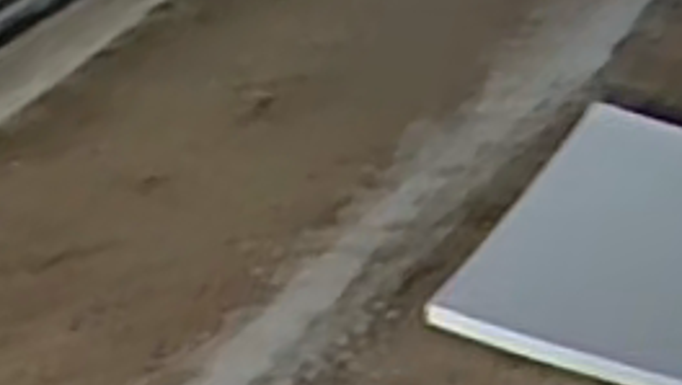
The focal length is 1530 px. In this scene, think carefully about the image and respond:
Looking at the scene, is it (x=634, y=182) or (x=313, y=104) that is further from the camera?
(x=313, y=104)

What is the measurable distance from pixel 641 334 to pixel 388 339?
0.137 meters

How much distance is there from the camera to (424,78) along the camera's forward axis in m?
1.066

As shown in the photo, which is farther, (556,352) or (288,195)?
(288,195)

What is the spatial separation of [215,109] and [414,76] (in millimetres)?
140

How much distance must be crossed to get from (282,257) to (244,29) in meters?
0.298

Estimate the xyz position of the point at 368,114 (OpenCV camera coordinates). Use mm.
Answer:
(18, -51, 1020)

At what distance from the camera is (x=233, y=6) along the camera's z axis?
118.7 cm

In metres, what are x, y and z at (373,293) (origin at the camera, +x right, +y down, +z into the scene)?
(0.018, 0.056, 0.854)

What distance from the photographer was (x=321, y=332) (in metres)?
0.829

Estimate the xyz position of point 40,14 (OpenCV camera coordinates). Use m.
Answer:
(-0.230, -0.136, 1.191)

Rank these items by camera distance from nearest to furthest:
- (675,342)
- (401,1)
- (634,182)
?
(675,342)
(634,182)
(401,1)

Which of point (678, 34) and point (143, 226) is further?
point (678, 34)

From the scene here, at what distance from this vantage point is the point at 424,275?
85.6cm

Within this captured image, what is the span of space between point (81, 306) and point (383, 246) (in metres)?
0.177

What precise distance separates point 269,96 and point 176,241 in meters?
0.171

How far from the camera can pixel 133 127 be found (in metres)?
1.043

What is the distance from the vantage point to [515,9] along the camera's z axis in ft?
3.751

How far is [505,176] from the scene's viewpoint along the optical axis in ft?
3.107

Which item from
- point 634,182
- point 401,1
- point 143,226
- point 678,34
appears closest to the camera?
point 634,182

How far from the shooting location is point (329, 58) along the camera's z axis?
1.088 metres

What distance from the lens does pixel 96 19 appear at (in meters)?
1.206

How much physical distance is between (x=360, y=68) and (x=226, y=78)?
97 millimetres
